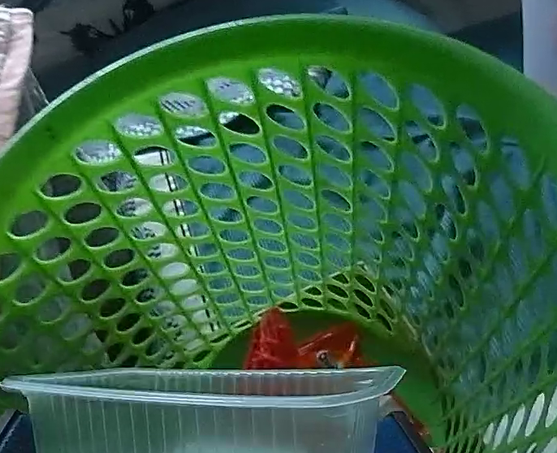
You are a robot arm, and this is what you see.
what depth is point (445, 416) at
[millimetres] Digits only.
310
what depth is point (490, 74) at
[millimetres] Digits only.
182
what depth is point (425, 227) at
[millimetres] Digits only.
260
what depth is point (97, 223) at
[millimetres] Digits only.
234
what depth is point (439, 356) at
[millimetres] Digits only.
312
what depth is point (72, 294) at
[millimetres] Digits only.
231
